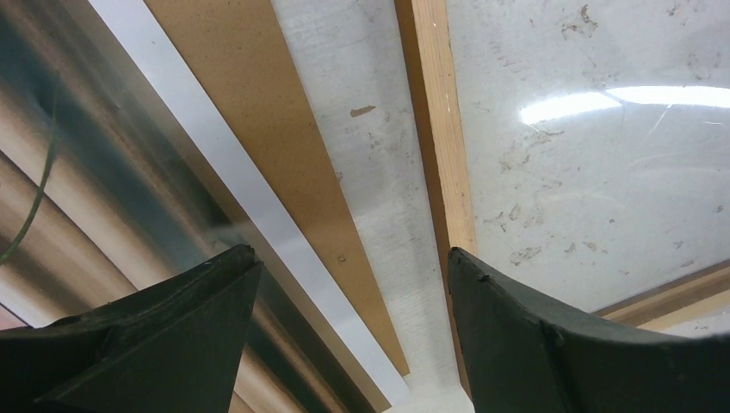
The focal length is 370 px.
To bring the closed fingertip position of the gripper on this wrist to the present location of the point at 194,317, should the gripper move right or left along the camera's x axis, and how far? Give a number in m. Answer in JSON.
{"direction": "left", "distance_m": 0.038}

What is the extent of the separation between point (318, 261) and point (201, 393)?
4.15 inches

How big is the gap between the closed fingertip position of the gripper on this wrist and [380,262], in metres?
0.066

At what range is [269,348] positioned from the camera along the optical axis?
212 mm

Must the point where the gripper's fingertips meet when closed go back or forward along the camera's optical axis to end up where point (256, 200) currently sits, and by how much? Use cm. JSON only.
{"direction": "forward", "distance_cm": 3.0}

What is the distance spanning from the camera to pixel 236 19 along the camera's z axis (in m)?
0.151

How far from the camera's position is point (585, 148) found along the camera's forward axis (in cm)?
21.8

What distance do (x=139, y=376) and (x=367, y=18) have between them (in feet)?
0.514

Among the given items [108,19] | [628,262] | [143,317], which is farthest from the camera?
[628,262]

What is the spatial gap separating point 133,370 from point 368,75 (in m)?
0.147

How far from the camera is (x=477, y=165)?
20.5cm

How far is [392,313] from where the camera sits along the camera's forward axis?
0.750 feet

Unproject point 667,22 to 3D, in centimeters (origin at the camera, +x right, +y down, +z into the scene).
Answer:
(16.7, -10.3, 20.2)

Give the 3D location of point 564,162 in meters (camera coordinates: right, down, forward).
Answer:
(0.119, -0.029, 0.218)

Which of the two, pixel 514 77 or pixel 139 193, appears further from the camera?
pixel 514 77

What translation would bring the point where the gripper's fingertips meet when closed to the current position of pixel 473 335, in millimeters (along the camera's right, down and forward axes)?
(39, 21, -37)

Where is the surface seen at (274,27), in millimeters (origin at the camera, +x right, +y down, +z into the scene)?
(-37, -77, 156)

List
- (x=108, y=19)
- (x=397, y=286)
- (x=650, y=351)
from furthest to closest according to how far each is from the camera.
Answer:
(x=397, y=286)
(x=108, y=19)
(x=650, y=351)

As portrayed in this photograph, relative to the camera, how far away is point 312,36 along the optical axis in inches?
6.37

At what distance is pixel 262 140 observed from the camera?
17.1cm

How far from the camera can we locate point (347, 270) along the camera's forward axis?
208 millimetres

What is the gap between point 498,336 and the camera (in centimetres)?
9.1

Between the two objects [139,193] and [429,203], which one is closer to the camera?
[139,193]

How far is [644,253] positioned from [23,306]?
14.53 inches

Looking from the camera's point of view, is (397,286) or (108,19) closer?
(108,19)

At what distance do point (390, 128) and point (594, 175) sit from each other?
0.137 meters
